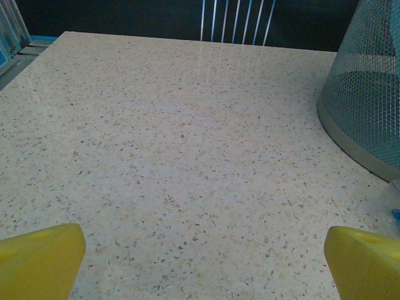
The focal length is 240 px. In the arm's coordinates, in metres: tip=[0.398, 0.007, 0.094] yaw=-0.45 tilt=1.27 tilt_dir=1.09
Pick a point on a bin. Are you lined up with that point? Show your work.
Bin: pixel (369, 106)
Where the gripper would land if lowered straight down: (191, 299)
Error right in the image ≈ 0.155 m
Error up in the image ≈ 0.147 m
Image right, in the arm's axes = (cos(yaw), sin(yaw)) = (cos(-0.45), sin(-0.45)) = (0.900, -0.435)
Image up, in the arm's axes = (-sin(yaw), cos(yaw)) = (0.435, 0.900)
Move = error right × image right + error up × image up = 0.155 × (0.900, -0.435) + 0.147 × (0.435, 0.900) = (0.203, 0.065) m
Goal = tip + move = (0.398, 0.007) + (0.203, 0.065) = (0.601, 0.072) m
Length of the move = √(0.203² + 0.065²) = 0.213 m
Lined up (within 0.02 m)? 0.213 ≥ 0.02, so no
